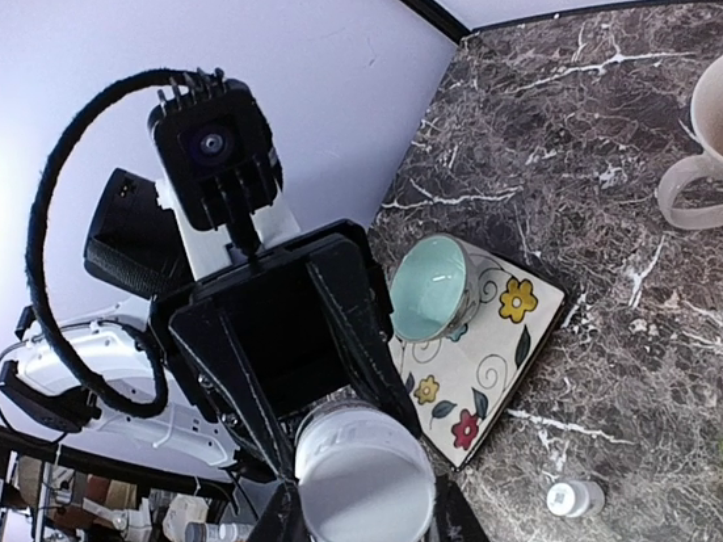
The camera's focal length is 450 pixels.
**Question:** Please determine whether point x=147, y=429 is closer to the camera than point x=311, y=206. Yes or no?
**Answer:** Yes.

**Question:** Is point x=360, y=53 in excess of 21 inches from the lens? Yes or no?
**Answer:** Yes.

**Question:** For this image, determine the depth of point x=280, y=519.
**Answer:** Roughly 3.0 inches.

